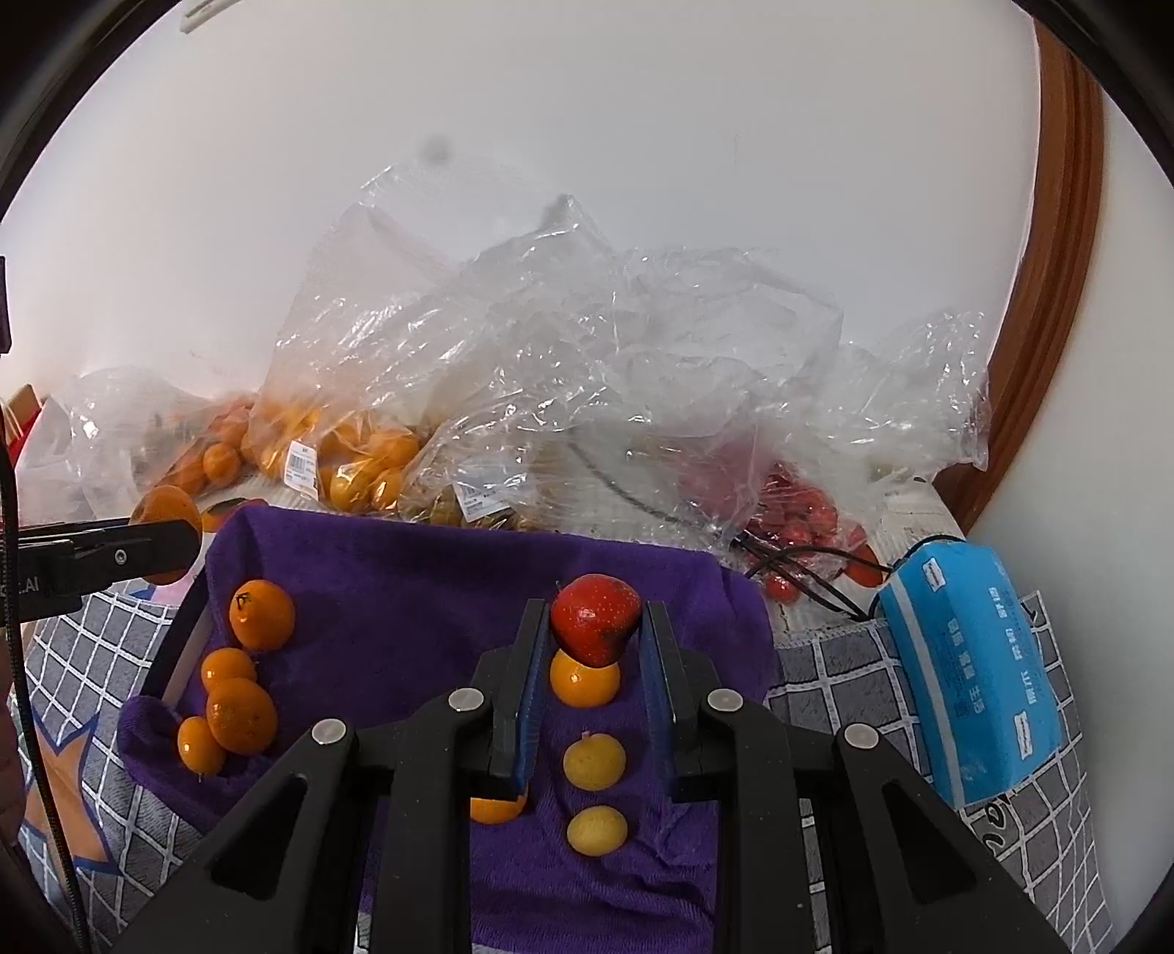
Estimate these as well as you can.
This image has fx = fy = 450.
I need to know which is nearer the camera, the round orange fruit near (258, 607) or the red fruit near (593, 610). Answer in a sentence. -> Between the round orange fruit near (258, 607) and the red fruit near (593, 610), the one that comes first in depth is the red fruit.
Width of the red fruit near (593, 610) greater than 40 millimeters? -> nope
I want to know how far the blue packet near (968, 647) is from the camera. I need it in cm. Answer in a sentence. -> The blue packet near (968, 647) is at a depth of 16.7 centimeters.
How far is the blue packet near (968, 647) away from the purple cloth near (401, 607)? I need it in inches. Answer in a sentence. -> The direct distance between the blue packet near (968, 647) and the purple cloth near (401, 607) works out to 12.5 inches.
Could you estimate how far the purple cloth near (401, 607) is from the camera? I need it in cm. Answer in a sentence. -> From where the picture was taken, the purple cloth near (401, 607) is about 24.3 centimeters away.
